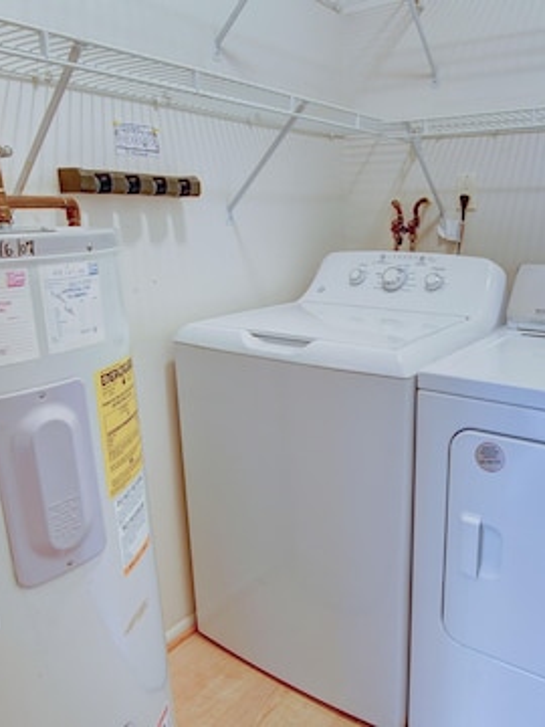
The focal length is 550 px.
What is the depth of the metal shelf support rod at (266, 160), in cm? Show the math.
Opposite edges: (304, 100), (227, 216)
Real size ≈ 45.6 cm
Size in pixels = √((304 − 227)² + (216 − 100)²) = 139 px
Depth = focal length × real size / size in pixels = 550 × 45.6 / 139 = 180.4 cm
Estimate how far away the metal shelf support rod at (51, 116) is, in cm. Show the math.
Opposite edges: (79, 41), (18, 193)
Real size ≈ 35.8 cm
Size in pixels = √((79 − 18)² + (193 − 41)²) = 164 px
Depth = focal length × real size / size in pixels = 550 × 35.8 / 164 = 120.1 cm
